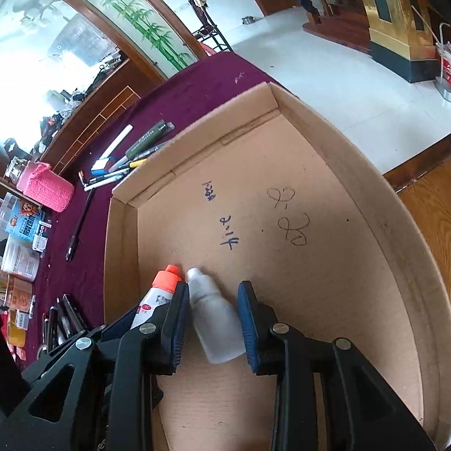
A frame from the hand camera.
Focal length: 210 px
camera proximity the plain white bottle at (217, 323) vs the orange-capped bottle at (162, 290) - the plain white bottle
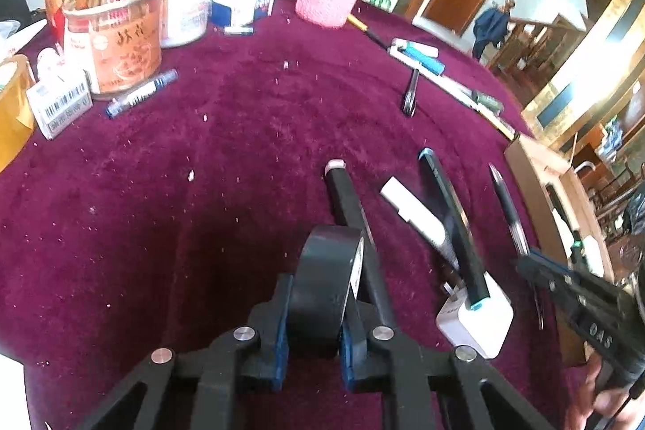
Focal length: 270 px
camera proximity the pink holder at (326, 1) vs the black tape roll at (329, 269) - the black tape roll
